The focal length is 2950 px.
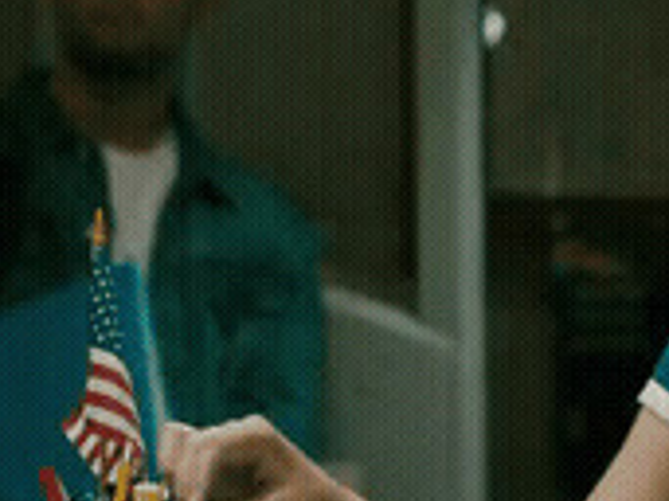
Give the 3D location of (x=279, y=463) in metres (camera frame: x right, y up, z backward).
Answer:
(-0.03, -0.11, -1.55)

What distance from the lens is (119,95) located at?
11.1 ft

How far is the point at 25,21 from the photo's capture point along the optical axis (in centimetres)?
384

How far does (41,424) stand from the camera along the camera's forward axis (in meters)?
3.25

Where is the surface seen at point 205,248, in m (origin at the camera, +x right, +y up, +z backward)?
(-0.14, 0.00, -3.30)

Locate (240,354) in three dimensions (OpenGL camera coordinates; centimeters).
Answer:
(-10, -11, -328)

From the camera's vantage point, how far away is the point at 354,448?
3450mm

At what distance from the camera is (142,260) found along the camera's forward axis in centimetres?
330

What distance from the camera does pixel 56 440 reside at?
10.7ft

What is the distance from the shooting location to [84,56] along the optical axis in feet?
11.2

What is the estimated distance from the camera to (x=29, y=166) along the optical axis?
3.32 meters

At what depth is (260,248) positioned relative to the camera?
334 centimetres
